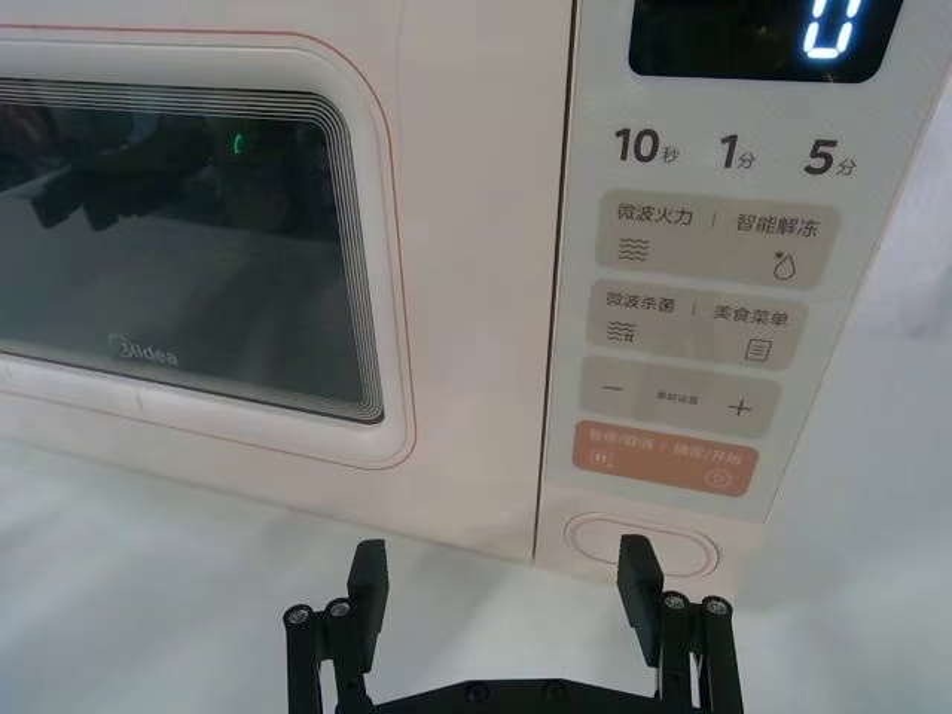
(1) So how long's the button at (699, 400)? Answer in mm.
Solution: I'd say 58 mm.
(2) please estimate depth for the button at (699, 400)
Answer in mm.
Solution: About 179 mm.
